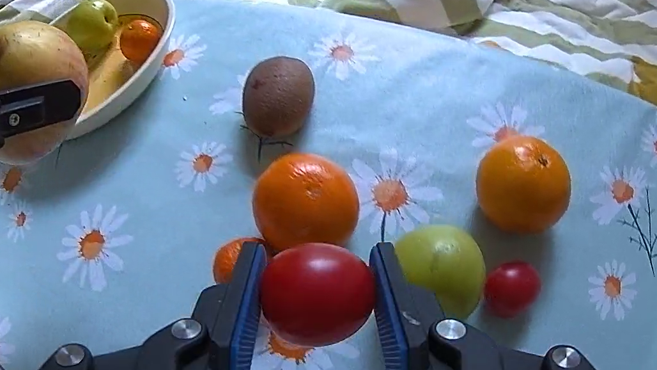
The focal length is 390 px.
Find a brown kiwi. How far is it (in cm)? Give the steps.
Position in the image: (279, 84)
Edge pixels: (242, 97), (313, 97)
Span in the image = 313 − 242 = 71 px
True span ≈ 4.7 cm
Depth = focal length × true span ÷ span in the image = 390 × 4.7 ÷ 71 = 25.8 cm
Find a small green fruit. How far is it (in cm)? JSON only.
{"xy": [439, 257], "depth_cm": 16.8}
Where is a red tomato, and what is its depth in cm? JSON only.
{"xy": [314, 289], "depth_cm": 9.9}
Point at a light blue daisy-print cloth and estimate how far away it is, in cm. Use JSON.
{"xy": [94, 246], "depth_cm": 24.1}
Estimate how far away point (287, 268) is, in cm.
10.5
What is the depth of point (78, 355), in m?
0.066
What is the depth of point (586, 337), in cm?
17.3
